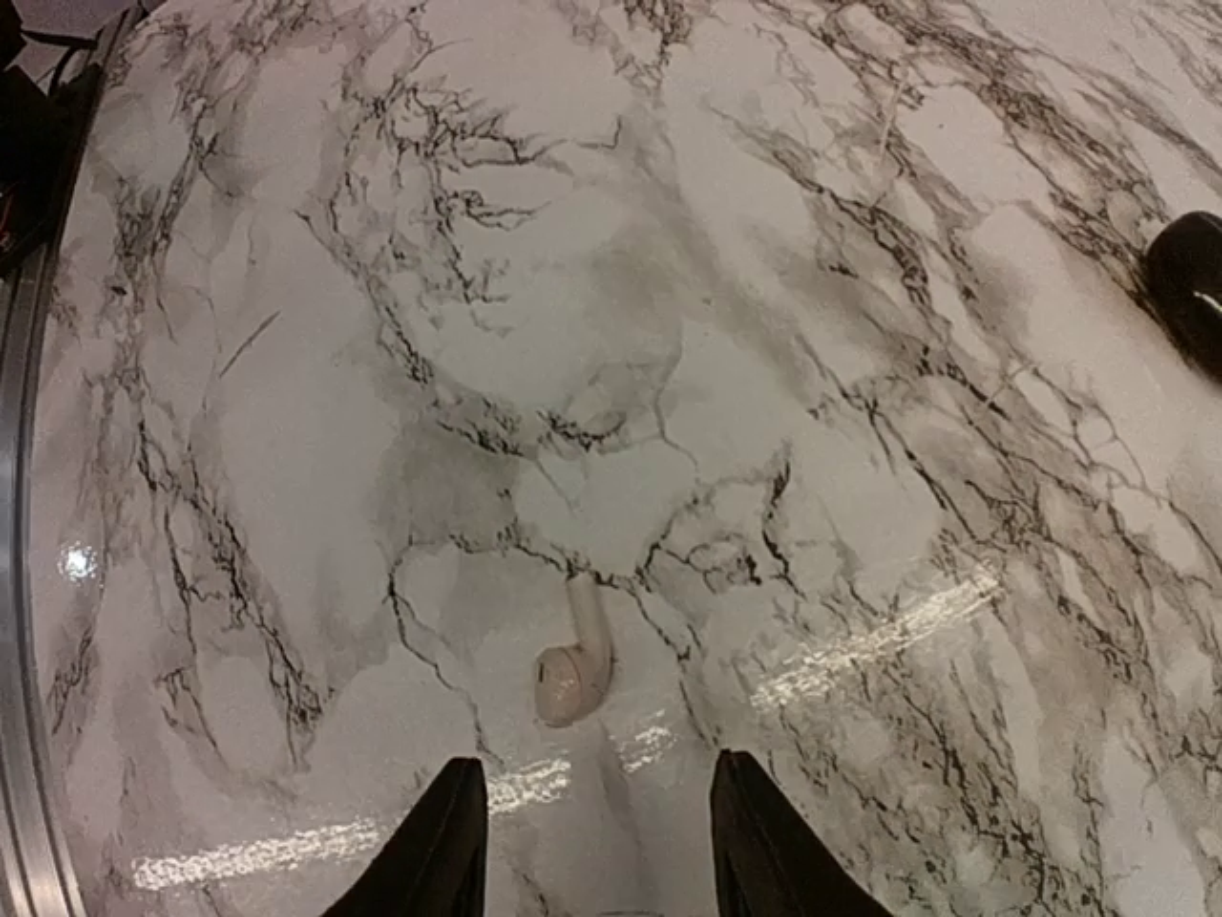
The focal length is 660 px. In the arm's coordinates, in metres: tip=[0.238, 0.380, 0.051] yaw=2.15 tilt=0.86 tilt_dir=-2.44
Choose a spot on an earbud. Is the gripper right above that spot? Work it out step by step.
Earbud: pixel (575, 669)
Going straight down, the gripper lands at: (629, 767)
Error right in the image ≈ -0.010 m
Error up in the image ≈ 0.022 m
Image right, in the arm's axes = (cos(yaw), sin(yaw)) = (cos(2.15), sin(2.15)) = (-0.547, 0.837)
Image up, in the arm's axes = (-sin(yaw), cos(yaw)) = (-0.837, -0.547)
Move = error right * image right + error up * image up = -0.010 * (-0.547, 0.837) + 0.022 * (-0.837, -0.547) = (-0.013, -0.020) m
Goal = tip + move = (0.238, 0.380) + (-0.013, -0.020) = (0.225, 0.360) m
Length of the move = sqrt((-0.013)^2 + (-0.020)^2) = 0.024 m
Lined up (within 0.02 m)? 0.024 >= 0.02, so no
